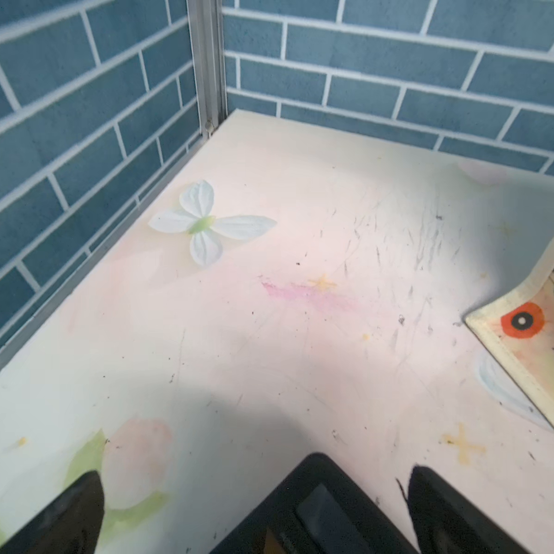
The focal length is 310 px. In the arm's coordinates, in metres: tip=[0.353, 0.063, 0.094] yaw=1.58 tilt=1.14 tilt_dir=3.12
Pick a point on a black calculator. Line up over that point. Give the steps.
Black calculator: pixel (313, 518)
Where the gripper would land: (244, 516)
Offset right in the picture ≈ 0.029 m
Offset up in the picture ≈ -0.004 m
Picture right, in the arm's axes = (cos(yaw), sin(yaw)) = (cos(1.58), sin(1.58)) = (-0.009, 1.000)
Picture up, in the arm's axes = (-sin(yaw), cos(yaw)) = (-1.000, -0.009)
Move = offset right · picture right + offset up · picture up = 0.029 · (-0.009, 1.000) + (-0.004) · (-1.000, -0.009) = (0.004, 0.029) m
Target = tip + move = (0.353, 0.063) + (0.004, 0.029) = (0.357, 0.092) m
Length of the move = √(0.004² + 0.029²) = 0.029 m
Already lined up (within 0.02 m)? 0.029 ≥ 0.02, so no
